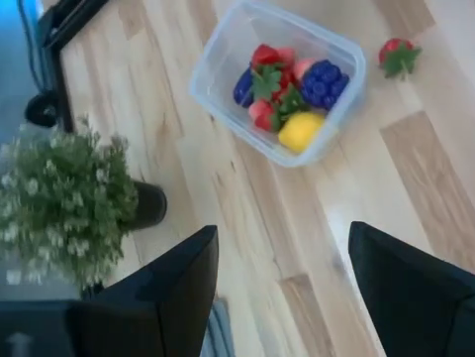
What advance is still needed to bring the fingertips level with the red toy strawberry at [400, 54] in m? Leave out the unit.
Answer: 0.232
how much do we shift the wrist sideways to center the fingers on the red toy strawberry at [400, 54]
(Unit: m) Leave out the unit. Use signs: + is right.
Answer: 0.130
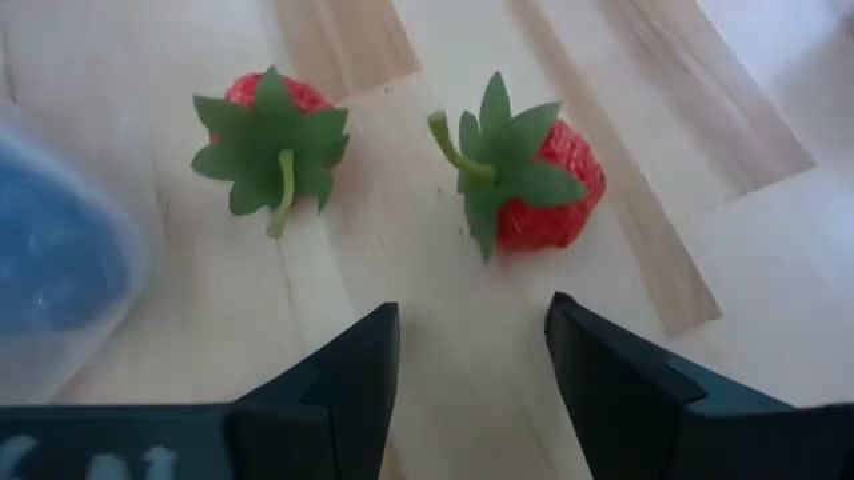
What advance is still needed to bring the fingertips level with the red toy strawberry at [276, 147] in m? Leave out the unit.
Answer: 0.007
how much do we shift the wrist sideways to center the fingers on the red toy strawberry at [276, 147]
(Unit: m) Leave out the unit. Count right as positive.
Answer: -0.047
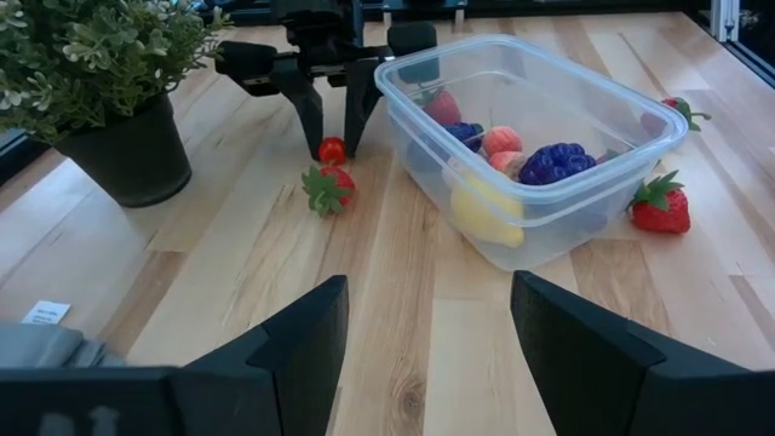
What advance is still needed to bring the fingertips level with the tupperware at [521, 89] in m? Leave out the unit.
Answer: 0.227
how much do we shift the wrist sideways to center the fingers on the pink fruit at [501, 139]
(Unit: m) Leave out the unit. Use signs: + is right.
Answer: 0.076
